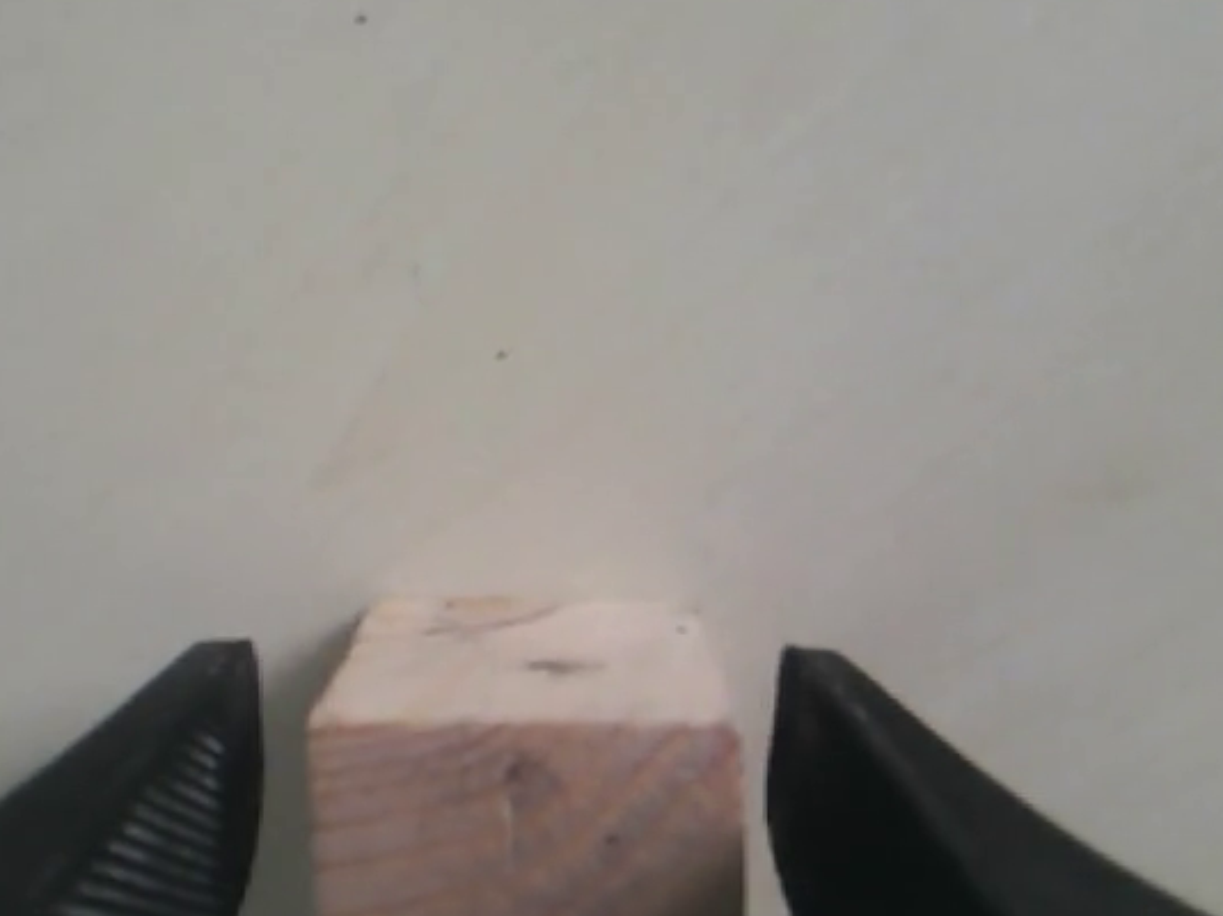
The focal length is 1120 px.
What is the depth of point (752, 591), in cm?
13.7
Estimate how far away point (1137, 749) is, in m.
0.138
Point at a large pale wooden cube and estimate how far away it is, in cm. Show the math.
Pixel: (527, 798)
Endpoints: (314, 814), (740, 814)
Span in pixels = 740 - 314 = 426 px
Real span ≈ 3.7 cm
Depth = focal length * real span / span in pixels = 1120 * 3.7 / 426 = 9.7 cm
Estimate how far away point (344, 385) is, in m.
0.136
